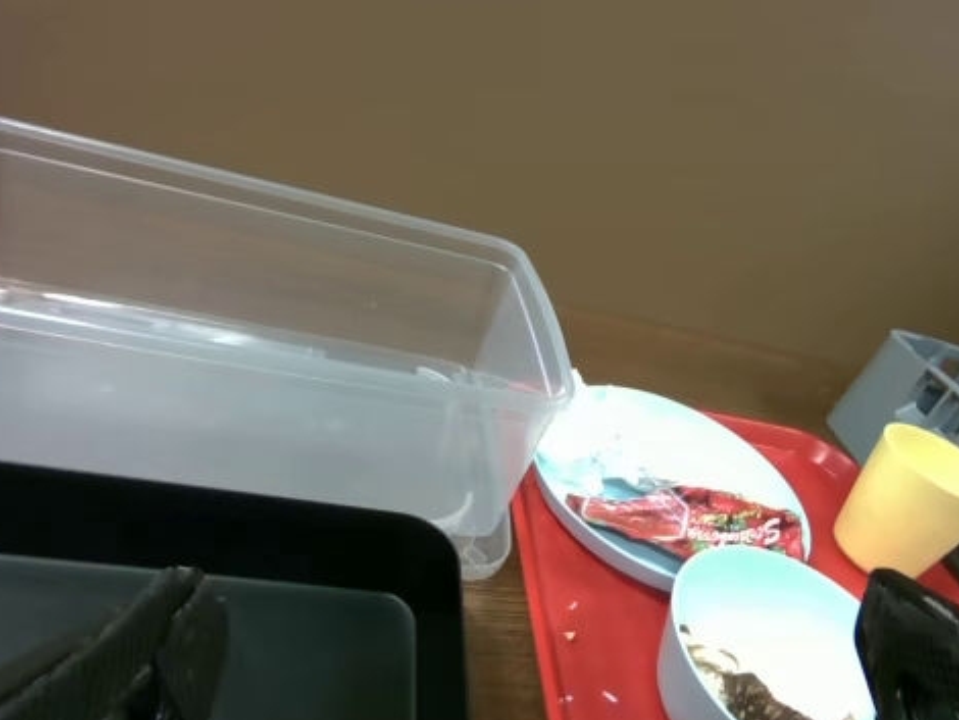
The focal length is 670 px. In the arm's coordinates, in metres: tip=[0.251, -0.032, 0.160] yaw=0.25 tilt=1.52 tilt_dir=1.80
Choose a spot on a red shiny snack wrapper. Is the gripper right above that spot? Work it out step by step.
Red shiny snack wrapper: pixel (688, 519)
Spot straight below the gripper: below the picture
Offset right in the picture ≈ 0.135 m
Offset up in the picture ≈ 0.217 m
Picture right, in the arm's axes = (cos(yaw), sin(yaw)) = (cos(0.25), sin(0.25)) = (0.969, 0.247)
Picture up, in the arm's axes = (-sin(yaw), cos(yaw)) = (-0.247, 0.969)
Move = offset right × picture right + offset up × picture up = 0.135 × (0.969, 0.247) + 0.217 × (-0.247, 0.969) = (0.077, 0.244) m
Goal = tip + move = (0.251, -0.032) + (0.077, 0.244) = (0.328, 0.212) m
Length of the move = √(0.077² + 0.244²) = 0.256 m
Lined up (within 0.02 m)? 0.256 ≥ 0.02, so no
